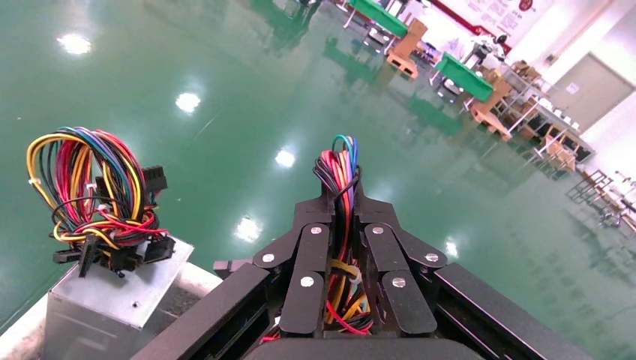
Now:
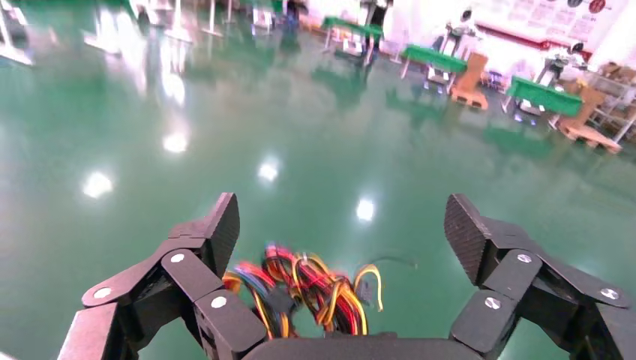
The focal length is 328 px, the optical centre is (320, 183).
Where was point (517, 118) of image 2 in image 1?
[440, 93]
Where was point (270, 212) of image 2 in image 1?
[183, 140]
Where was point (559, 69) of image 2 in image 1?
[483, 55]
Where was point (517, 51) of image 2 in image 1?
[453, 28]
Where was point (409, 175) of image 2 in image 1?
[333, 127]
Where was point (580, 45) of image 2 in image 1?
[504, 37]
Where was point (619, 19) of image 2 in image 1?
[539, 22]
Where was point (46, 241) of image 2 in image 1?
out of view
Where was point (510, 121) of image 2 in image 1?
[433, 95]
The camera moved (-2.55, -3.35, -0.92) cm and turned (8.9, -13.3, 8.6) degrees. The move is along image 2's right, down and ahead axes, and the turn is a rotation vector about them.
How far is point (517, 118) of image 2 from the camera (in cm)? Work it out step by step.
Match in image 1: (440, 93)
Lens distortion: small
Corrected for the turn = (440, 93) rotated by (-8.9, 13.3, -8.6) degrees = (516, 115)
Shift in y = 115 - 118 = -3 px, too small to triangulate
Depth by eye ≈ 399.8 cm
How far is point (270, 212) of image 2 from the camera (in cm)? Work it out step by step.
Match in image 1: (183, 140)
Lens distortion: small
Corrected for the turn = (183, 140) rotated by (-8.9, 13.3, -8.6) degrees = (265, 206)
Shift in y = 206 - 212 = -6 px, too small to triangulate
Depth by eye ≈ 173.1 cm
